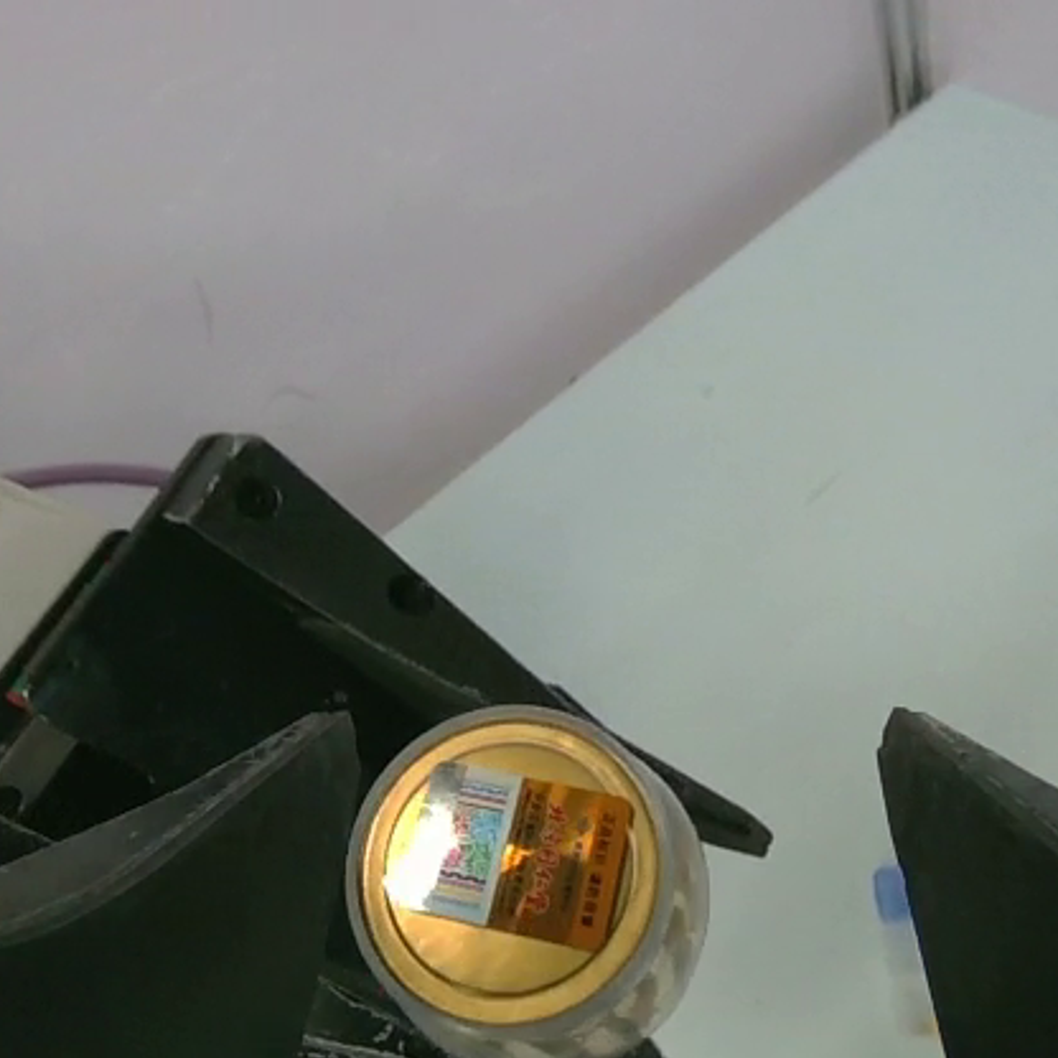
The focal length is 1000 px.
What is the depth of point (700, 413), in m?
0.760
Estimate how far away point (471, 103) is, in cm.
69.0
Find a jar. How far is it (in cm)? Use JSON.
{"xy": [525, 863], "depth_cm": 12.4}
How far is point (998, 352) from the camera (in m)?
0.697
